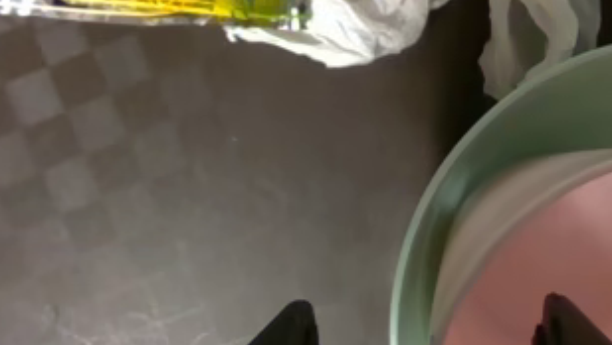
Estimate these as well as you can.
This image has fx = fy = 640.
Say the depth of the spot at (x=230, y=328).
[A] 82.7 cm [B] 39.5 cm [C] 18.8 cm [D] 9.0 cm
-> C
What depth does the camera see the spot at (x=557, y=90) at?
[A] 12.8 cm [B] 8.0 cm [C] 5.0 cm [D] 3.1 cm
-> A
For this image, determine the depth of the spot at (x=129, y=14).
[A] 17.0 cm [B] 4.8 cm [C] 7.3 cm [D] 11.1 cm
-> A
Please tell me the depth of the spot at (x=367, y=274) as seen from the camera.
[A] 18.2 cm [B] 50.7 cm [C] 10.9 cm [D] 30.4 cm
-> A
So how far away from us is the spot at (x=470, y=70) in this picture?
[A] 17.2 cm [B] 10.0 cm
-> A
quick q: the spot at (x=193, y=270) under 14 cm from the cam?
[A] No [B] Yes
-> A
